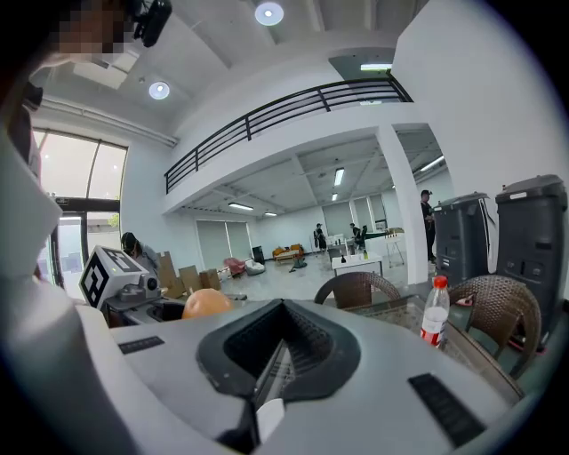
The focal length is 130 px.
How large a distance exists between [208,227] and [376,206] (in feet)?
22.309

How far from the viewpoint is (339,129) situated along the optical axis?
5.127 ft

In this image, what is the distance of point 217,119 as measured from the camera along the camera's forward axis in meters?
2.443

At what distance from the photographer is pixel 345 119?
1517 millimetres

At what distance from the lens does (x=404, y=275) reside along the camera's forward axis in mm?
2136

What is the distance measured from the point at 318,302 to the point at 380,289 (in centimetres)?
42.6

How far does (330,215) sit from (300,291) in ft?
11.620

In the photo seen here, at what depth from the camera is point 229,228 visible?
551.4 cm

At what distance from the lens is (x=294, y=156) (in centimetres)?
212.1

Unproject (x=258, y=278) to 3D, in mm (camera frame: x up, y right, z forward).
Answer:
(-1566, -902, 4397)

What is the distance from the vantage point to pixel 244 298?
284.9cm

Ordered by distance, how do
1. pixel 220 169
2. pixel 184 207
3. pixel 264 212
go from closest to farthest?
pixel 220 169 < pixel 184 207 < pixel 264 212

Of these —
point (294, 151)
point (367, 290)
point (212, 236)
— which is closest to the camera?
point (367, 290)

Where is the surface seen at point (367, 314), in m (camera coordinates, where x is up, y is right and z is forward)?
(-0.337, 0.342, 0.454)

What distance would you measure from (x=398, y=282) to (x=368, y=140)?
9.192ft

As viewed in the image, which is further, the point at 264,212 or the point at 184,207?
the point at 264,212

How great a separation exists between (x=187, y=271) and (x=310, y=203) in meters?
4.763

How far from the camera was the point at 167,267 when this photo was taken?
8.942ft

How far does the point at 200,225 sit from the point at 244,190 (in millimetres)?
2116

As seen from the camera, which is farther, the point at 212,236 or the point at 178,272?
the point at 212,236

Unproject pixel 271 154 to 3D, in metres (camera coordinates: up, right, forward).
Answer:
(1.203, -0.202, 1.882)

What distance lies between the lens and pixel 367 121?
142.5cm

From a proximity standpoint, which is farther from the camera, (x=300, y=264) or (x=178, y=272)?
(x=300, y=264)
